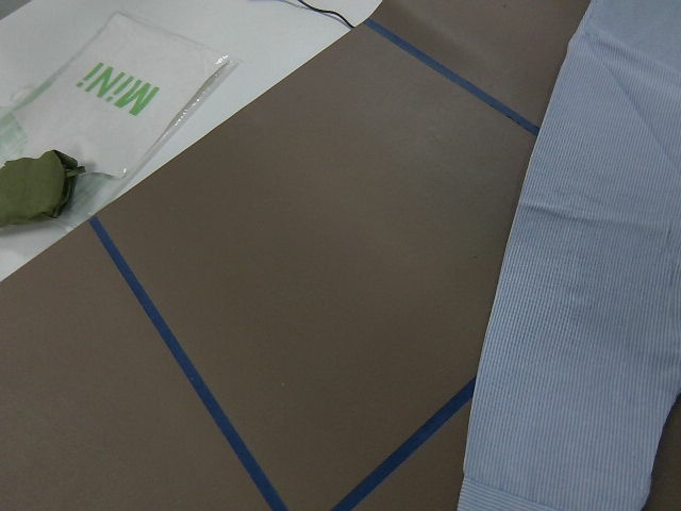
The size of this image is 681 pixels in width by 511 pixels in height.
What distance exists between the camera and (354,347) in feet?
1.40

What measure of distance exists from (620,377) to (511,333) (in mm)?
85

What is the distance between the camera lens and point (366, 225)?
0.48 metres

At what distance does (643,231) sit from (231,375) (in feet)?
1.24

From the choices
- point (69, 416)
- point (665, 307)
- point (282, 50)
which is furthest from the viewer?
point (282, 50)

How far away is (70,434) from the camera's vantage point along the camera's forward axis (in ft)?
1.42

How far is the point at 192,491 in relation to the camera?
395mm

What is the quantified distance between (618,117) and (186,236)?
447 millimetres

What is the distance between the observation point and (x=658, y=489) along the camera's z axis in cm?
34.6

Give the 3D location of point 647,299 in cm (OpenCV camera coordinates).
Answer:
(24.9, 3.4, 40.1)

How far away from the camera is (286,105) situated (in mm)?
569

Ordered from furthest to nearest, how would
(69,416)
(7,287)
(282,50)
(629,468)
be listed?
(282,50) > (7,287) > (69,416) > (629,468)

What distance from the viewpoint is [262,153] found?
54.3 cm

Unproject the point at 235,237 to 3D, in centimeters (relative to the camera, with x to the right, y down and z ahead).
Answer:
(-10.6, -2.1, 49.9)

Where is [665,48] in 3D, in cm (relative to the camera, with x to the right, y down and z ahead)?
(33.9, -21.9, 51.3)

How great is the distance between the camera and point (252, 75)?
2.478 ft

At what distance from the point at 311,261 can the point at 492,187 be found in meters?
0.19

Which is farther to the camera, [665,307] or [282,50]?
[282,50]

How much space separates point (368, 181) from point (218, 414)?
0.26 m

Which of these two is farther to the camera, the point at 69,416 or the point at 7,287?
the point at 7,287

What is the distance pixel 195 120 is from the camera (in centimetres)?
73.0

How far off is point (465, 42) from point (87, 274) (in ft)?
1.59

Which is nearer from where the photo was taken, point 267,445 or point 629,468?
point 629,468
